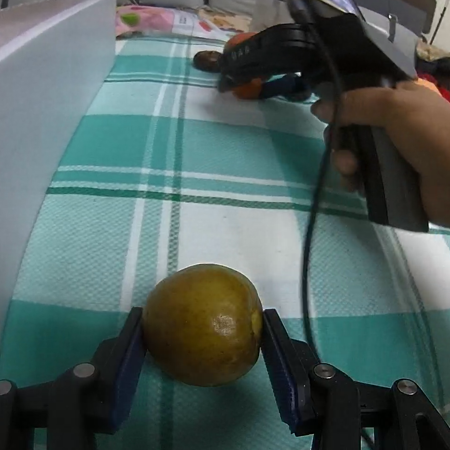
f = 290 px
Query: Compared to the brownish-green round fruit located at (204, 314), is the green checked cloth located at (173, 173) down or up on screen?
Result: up
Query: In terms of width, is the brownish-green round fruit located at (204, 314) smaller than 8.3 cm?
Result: Yes
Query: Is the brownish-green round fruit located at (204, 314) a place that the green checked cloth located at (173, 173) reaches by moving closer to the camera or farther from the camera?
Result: closer
